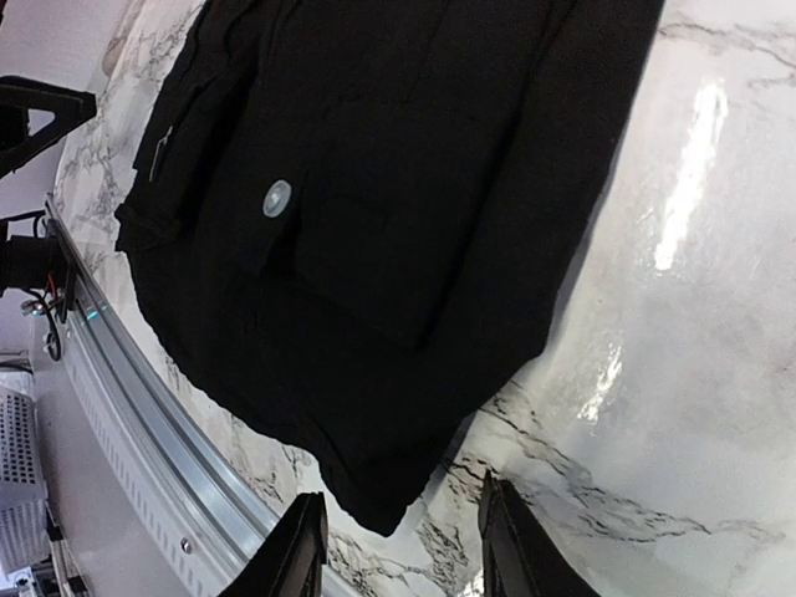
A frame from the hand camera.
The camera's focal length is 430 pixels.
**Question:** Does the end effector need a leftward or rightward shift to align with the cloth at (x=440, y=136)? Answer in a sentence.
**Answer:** To center on the cloth at (x=440, y=136), the arm must translate right.

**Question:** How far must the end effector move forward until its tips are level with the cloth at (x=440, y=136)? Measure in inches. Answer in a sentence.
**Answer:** The axial distance from the jaws to the cloth at (x=440, y=136) is 1.5 in.

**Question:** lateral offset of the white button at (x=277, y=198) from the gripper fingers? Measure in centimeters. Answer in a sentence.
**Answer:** Relative to the jaws, the side-to-side position of the white button at (x=277, y=198) is 3.3 cm left.

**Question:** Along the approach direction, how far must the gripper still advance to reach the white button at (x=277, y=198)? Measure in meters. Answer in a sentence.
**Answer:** The forward distance from the fingertips along the approach axis to the white button at (x=277, y=198) is 0.059 m.

